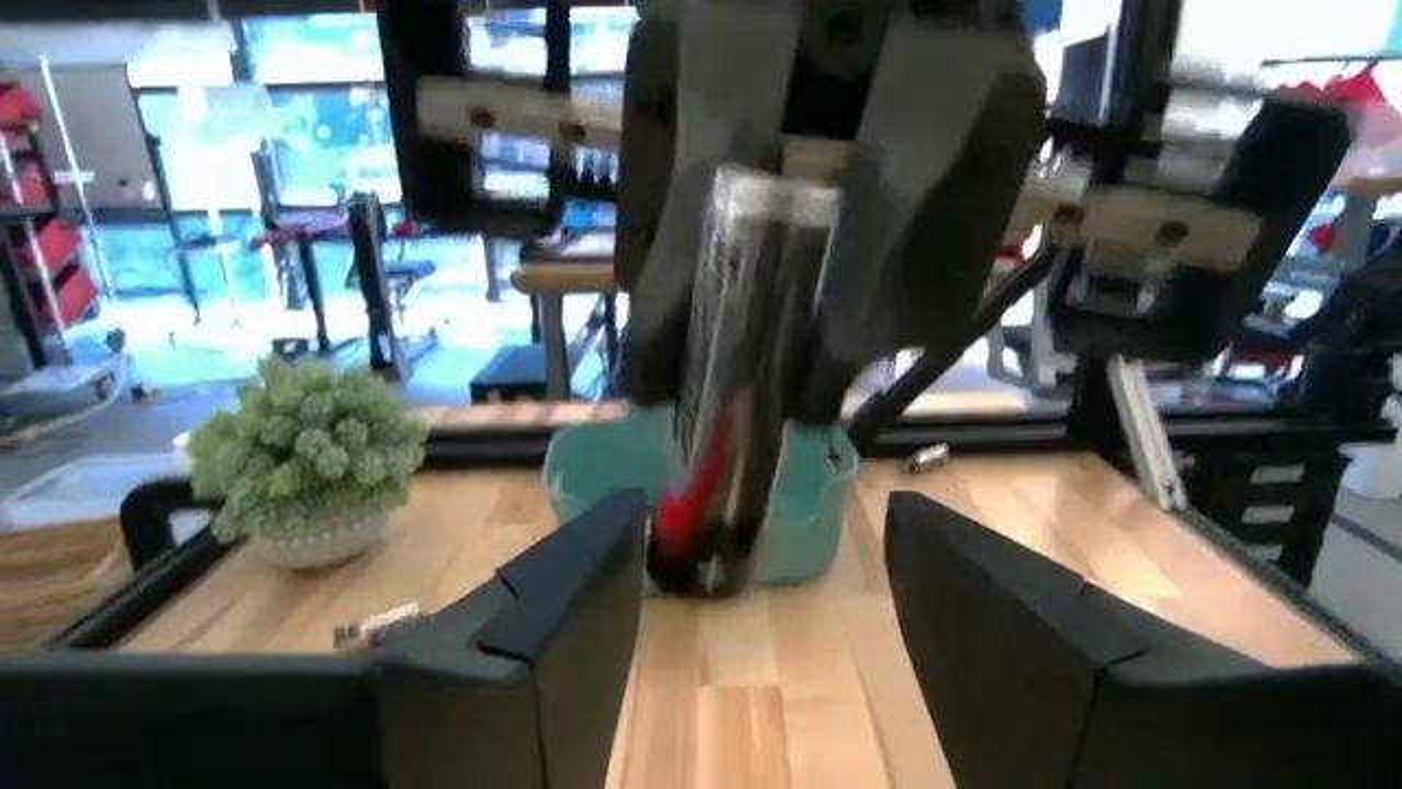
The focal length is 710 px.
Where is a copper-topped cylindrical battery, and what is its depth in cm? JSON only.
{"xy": [772, 211], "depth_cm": 6.6}
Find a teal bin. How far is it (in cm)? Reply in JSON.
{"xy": [605, 456], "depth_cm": 55.4}
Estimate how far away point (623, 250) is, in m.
0.141
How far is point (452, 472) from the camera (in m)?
0.659
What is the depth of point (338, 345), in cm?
401.7
